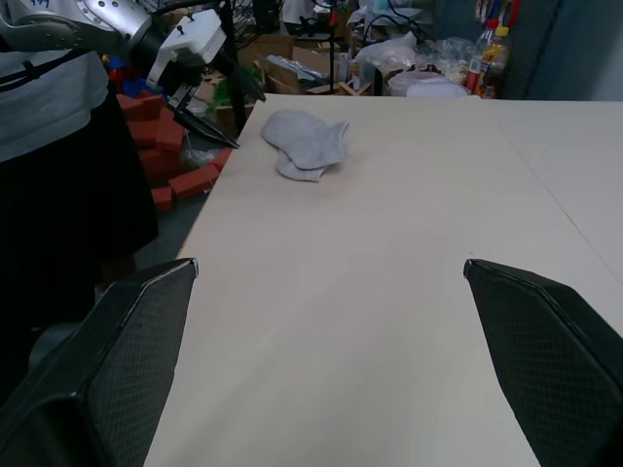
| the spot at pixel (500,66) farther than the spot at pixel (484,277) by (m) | 1.112 |
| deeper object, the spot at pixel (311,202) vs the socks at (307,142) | socks at (307,142) |
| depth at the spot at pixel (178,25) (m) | 0.348 |
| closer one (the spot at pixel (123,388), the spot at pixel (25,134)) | spot at pixel (123,388) |
